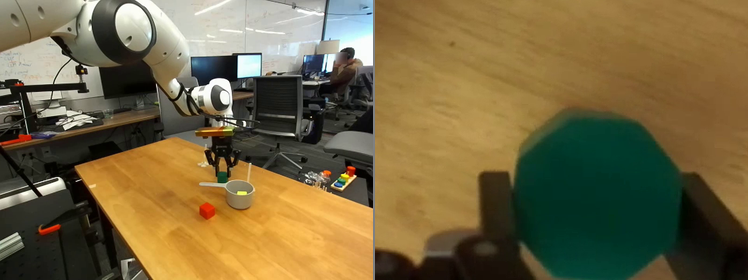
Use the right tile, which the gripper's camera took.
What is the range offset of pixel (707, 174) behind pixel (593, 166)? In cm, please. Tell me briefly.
4.1 centimeters.

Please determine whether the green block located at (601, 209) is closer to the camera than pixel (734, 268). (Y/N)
N

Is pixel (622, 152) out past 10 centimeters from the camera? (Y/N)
Y

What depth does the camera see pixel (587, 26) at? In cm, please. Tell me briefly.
Looks like 19.4 centimeters.

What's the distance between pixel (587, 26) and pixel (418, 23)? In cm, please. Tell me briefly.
Looks like 4.8 centimeters.

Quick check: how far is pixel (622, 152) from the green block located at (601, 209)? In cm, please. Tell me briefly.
~1.4 centimeters

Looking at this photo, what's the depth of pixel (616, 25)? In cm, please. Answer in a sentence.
Pixel (616, 25) sits about 19.4 centimeters away.

